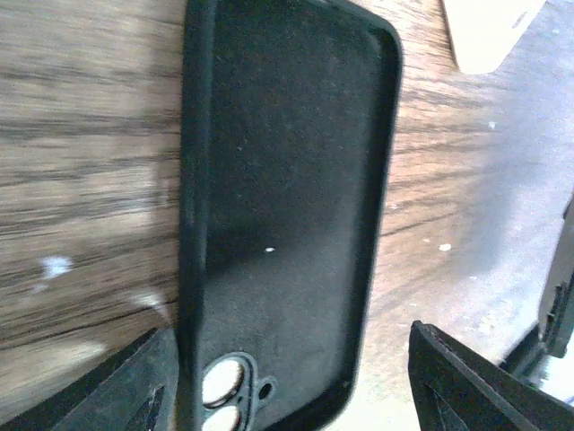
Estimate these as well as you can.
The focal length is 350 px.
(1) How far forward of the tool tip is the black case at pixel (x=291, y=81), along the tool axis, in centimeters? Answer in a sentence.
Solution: Depth-wise, along the approach, the black case at pixel (x=291, y=81) lies in front of the fingers by 4.0 cm.
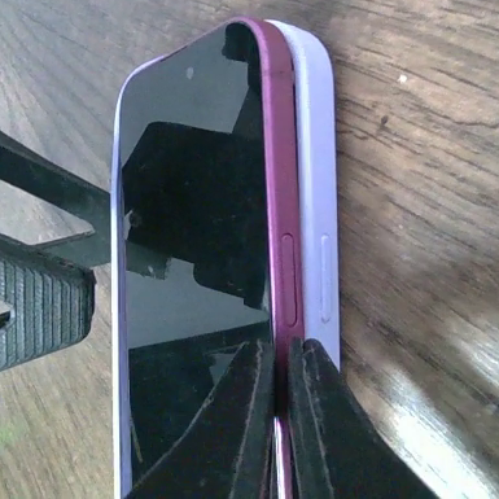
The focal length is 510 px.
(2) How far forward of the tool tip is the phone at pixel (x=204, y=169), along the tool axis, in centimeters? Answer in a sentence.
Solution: Depth-wise, along the approach, the phone at pixel (x=204, y=169) lies in front of the fingers by 3.3 cm.
